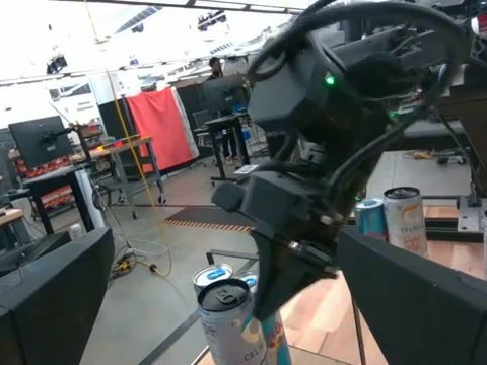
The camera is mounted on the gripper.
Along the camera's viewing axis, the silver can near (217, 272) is 0.415 metres out.
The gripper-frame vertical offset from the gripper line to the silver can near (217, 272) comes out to 0.189 metres down.
